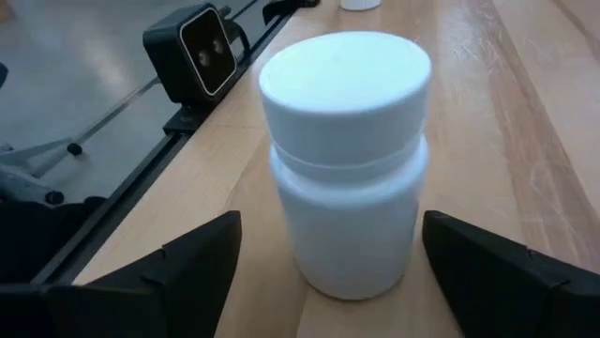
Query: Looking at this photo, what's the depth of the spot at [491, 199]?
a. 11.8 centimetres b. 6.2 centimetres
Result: a. 11.8 centimetres
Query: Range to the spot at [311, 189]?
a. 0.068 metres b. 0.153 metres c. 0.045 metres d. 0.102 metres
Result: a. 0.068 metres
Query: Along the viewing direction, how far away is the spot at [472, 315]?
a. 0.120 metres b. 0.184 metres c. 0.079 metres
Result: c. 0.079 metres
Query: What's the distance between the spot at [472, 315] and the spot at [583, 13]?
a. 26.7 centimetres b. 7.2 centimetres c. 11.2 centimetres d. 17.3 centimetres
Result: a. 26.7 centimetres
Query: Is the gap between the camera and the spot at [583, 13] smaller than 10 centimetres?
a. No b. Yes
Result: a. No
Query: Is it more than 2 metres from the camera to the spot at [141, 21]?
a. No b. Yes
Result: b. Yes
